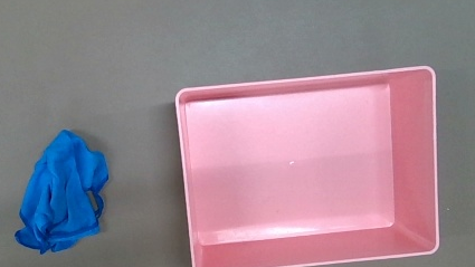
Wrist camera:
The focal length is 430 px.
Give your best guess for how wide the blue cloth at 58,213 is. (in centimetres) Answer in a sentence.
The width across the blue cloth at 58,213 works out to 10.7 cm.
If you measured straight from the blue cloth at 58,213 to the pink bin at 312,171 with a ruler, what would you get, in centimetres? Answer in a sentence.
The 3D distance between the blue cloth at 58,213 and the pink bin at 312,171 comes to 36.4 cm.
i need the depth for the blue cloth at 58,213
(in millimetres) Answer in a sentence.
Measured from the camera, the blue cloth at 58,213 is 592 mm away.
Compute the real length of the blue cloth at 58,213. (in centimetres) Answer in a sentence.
The length of the blue cloth at 58,213 is about 16.1 cm.
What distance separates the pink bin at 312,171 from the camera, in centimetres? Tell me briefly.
The depth of the pink bin at 312,171 is 62.9 cm.
